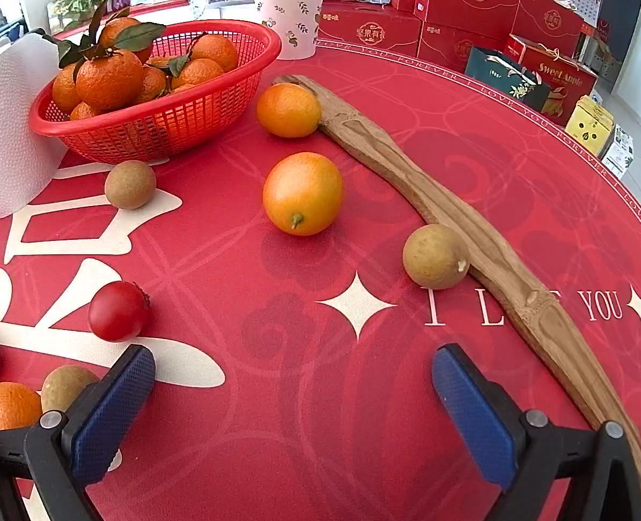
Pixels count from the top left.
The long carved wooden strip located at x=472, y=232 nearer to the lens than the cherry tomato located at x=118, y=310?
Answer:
Nope.
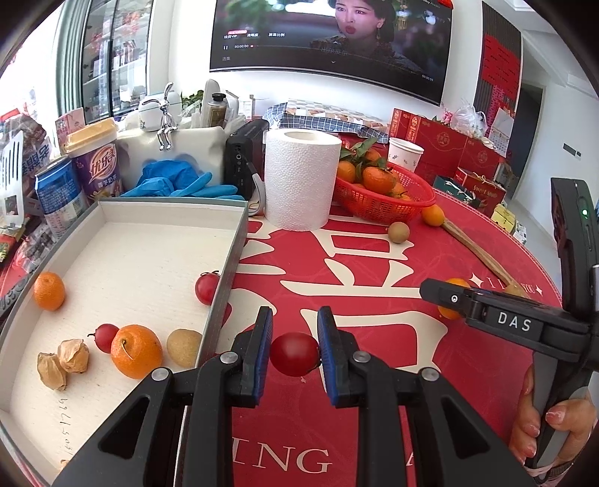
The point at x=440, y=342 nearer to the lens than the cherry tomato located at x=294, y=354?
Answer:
Nope.
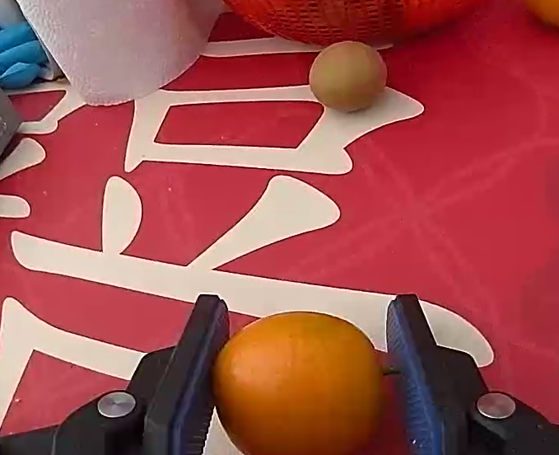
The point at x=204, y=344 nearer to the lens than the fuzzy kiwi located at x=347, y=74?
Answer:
Yep.
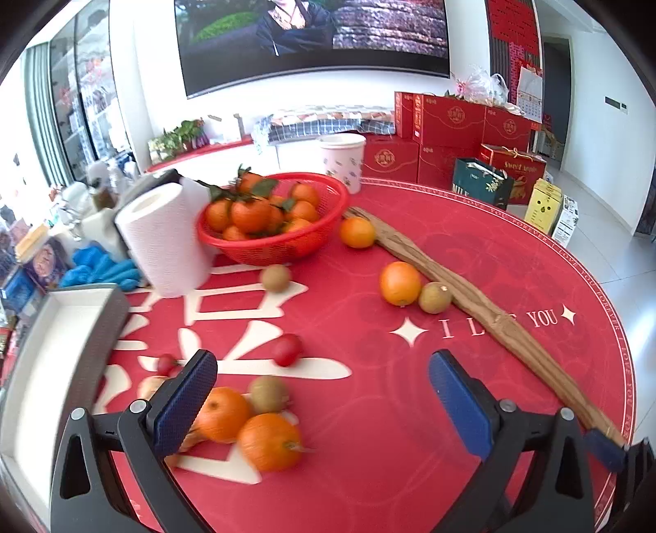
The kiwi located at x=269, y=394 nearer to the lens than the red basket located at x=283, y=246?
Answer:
Yep.
